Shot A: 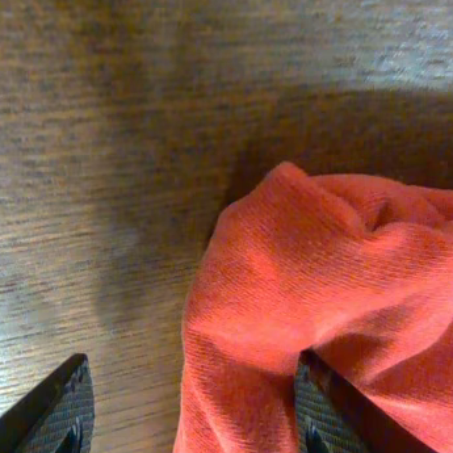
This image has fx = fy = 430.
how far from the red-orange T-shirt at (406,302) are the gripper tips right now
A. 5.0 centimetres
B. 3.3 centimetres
A
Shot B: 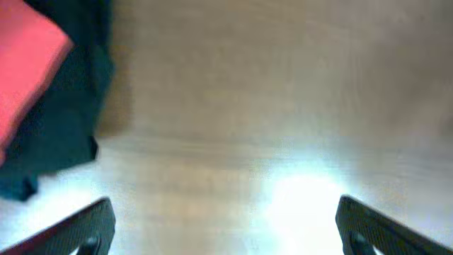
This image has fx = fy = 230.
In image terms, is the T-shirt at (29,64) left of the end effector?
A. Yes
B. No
A
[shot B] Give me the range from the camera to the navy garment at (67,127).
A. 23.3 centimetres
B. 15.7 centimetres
A
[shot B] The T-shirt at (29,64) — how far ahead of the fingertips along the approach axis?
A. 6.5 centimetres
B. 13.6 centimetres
B
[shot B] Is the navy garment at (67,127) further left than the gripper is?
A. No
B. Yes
B
